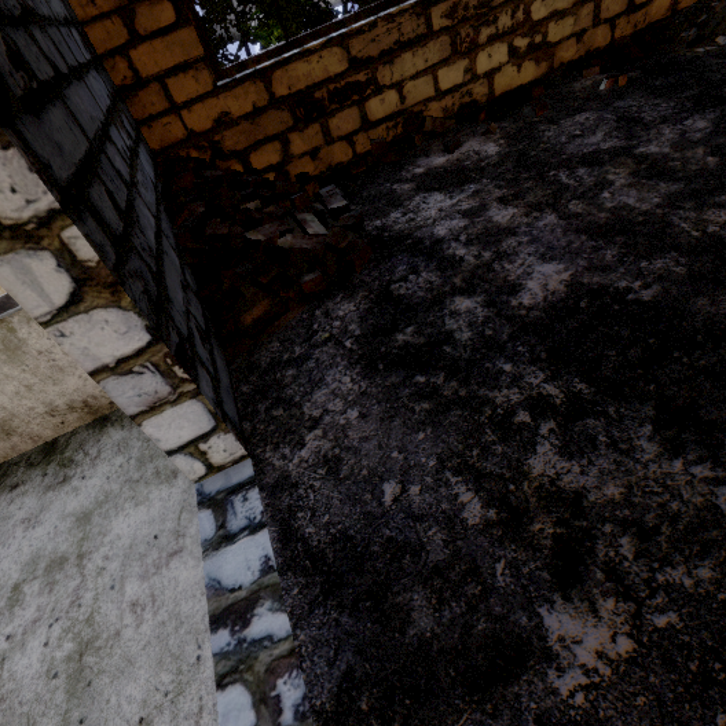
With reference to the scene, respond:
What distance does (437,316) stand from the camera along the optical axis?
101 inches

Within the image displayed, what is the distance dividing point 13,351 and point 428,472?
2.30m

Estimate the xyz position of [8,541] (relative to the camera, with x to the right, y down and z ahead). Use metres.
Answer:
(-1.85, 0.93, 2.17)

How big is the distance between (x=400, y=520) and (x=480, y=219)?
233 cm

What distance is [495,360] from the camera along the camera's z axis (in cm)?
220

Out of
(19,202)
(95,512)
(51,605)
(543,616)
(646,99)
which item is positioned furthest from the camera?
(646,99)

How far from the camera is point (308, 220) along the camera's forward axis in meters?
3.51

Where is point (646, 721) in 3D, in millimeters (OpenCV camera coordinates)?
(740, 940, 1146)

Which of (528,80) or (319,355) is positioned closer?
(319,355)

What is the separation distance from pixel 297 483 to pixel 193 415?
1.81ft

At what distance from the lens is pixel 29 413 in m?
2.55

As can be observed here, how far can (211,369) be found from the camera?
2.22 metres

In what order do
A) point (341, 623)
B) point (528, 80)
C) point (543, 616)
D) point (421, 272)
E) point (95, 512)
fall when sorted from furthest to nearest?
1. point (528, 80)
2. point (421, 272)
3. point (95, 512)
4. point (341, 623)
5. point (543, 616)

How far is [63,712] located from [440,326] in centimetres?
234

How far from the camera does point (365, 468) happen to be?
76.2 inches

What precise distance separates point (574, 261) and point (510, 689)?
2169mm

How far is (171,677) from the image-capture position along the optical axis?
4.94ft

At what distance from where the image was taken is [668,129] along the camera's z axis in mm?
3424

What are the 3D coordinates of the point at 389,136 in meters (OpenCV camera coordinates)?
(0.27, -2.40, 4.82)

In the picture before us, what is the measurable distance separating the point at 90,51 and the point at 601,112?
4.11m

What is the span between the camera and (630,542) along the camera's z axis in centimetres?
147

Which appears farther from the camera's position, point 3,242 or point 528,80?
point 528,80

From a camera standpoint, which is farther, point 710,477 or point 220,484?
point 220,484
